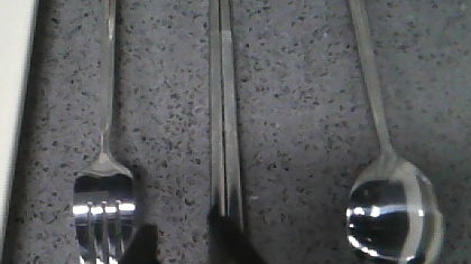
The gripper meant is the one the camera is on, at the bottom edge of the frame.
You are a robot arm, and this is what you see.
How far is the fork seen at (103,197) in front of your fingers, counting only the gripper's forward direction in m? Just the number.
0.093
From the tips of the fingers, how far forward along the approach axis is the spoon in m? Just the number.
0.090
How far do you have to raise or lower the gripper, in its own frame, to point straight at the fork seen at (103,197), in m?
down 0.037
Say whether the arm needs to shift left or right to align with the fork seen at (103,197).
left
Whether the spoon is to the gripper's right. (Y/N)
Y
